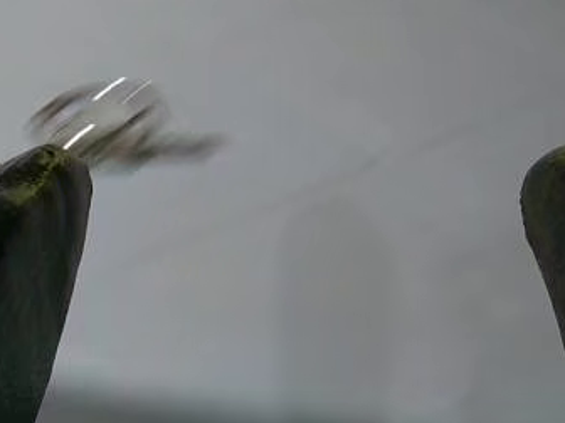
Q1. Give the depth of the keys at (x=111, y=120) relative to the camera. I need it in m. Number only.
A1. 0.224

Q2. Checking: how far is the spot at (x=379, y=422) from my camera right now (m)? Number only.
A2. 0.150

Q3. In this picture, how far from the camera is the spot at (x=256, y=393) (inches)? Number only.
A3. 6.0

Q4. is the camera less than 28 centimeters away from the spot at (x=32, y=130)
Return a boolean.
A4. true

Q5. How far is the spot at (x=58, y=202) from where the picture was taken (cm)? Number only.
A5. 8.6

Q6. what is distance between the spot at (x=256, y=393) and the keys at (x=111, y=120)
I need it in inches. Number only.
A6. 4.4

